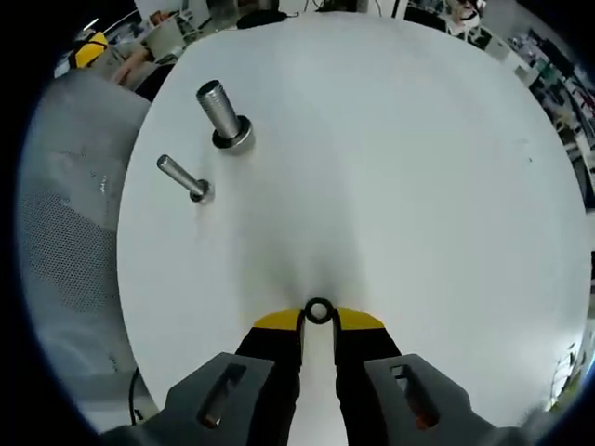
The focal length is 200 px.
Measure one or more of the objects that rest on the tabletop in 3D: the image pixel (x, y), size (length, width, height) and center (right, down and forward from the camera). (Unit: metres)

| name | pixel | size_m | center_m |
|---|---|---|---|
| metal bolt | [200, 190] | [0.017, 0.012, 0.060] | [-0.077, -0.028, 0.122] |

